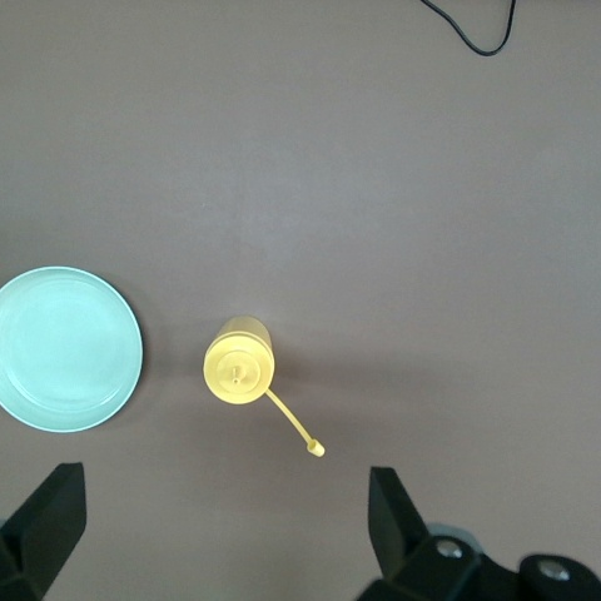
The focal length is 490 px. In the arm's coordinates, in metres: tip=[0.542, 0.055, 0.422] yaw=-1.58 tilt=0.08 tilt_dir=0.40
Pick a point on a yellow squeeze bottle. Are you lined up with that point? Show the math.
Yellow squeeze bottle: at (239, 359)
Spot straight below the gripper: (257, 358)
Gap right in the picture ≈ -0.015 m
Gap up in the picture ≈ -0.001 m
Picture right, in the arm's axes = (cos(yaw), sin(yaw)) = (cos(-1.58), sin(-1.58)) = (-0.009, -1.000)
Picture up, in the arm's axes = (-sin(yaw), cos(yaw)) = (1.000, -0.009)
Move = gap right × picture right + gap up × picture up = -0.015 × (-0.009, -1.000) + (-0.001) × (1.000, -0.009) = (-0.001, 0.015) m
Goal = tip + move = (0.542, 0.055) + (-0.001, 0.015) = (0.541, 0.070) m
Length of the move = √((-0.001)² + 0.015²) = 0.015 m
Lined up (within 0.02 m)? 0.015 < 0.02, so yes
